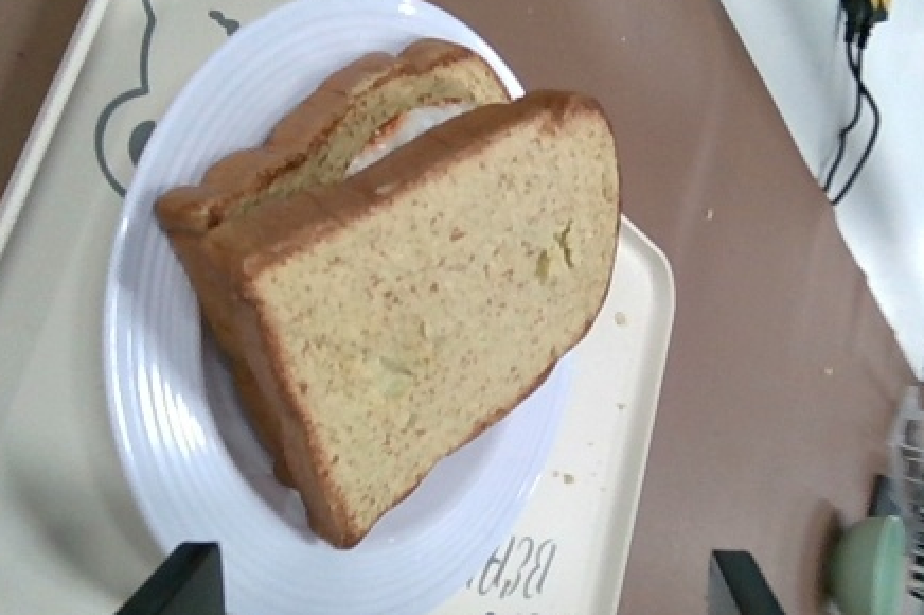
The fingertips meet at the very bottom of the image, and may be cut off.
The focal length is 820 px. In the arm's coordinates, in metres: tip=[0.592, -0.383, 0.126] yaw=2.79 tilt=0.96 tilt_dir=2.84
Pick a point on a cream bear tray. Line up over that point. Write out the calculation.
Cream bear tray: at (1, 543)
Where the gripper would land: (179, 506)
Offset right in the picture ≈ -0.034 m
Offset up in the picture ≈ -0.006 m
Picture right, in the arm's axes = (cos(yaw), sin(yaw)) = (cos(2.79), sin(2.79)) = (-0.939, 0.344)
Picture up, in the arm's axes = (-sin(yaw), cos(yaw)) = (-0.344, -0.939)
Move = offset right × picture right + offset up × picture up = -0.034 × (-0.939, 0.344) + (-0.006) × (-0.344, -0.939) = (0.034, -0.006) m
Goal = tip + move = (0.592, -0.383) + (0.034, -0.006) = (0.626, -0.389) m
Length of the move = √(0.034² + (-0.006)²) = 0.035 m
Lined up to begin with (within 0.02 m)? 0.035 ≥ 0.02, so no
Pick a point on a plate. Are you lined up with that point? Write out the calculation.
Plate: at (200, 473)
Where the gripper would land: (179, 506)
Offset right in the picture ≈ 0.006 m
Offset up in the picture ≈ 0.007 m
Picture right, in the arm's axes = (cos(yaw), sin(yaw)) = (cos(2.79), sin(2.79)) = (-0.939, 0.344)
Picture up, in the arm's axes = (-sin(yaw), cos(yaw)) = (-0.344, -0.939)
Move = offset right × picture right + offset up × picture up = 0.006 × (-0.939, 0.344) + 0.007 × (-0.344, -0.939) = (-0.008, -0.005) m
Goal = tip + move = (0.592, -0.383) + (-0.008, -0.005) = (0.584, -0.388) m
Length of the move = √((-0.008)² + (-0.005)²) = 0.009 m
Lined up (within 0.02 m)? 0.009 < 0.02, so yes
